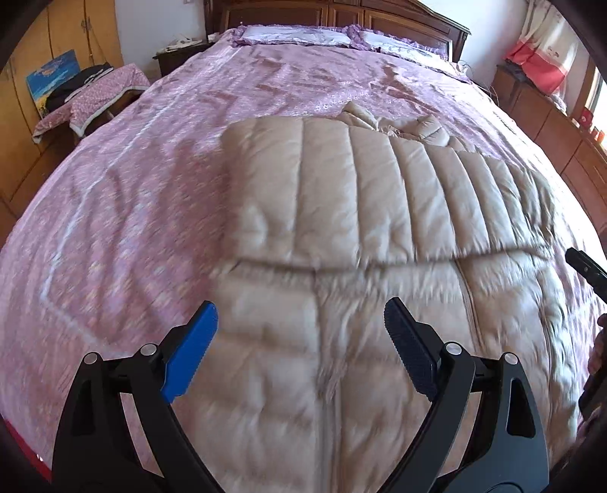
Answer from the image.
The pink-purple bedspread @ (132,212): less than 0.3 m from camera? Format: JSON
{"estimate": true}
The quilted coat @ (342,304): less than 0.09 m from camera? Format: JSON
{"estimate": false}
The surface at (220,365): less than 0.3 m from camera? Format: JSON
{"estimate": true}
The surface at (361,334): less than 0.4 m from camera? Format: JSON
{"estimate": true}
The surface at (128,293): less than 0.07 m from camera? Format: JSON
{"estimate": false}
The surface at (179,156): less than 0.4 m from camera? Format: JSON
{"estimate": true}
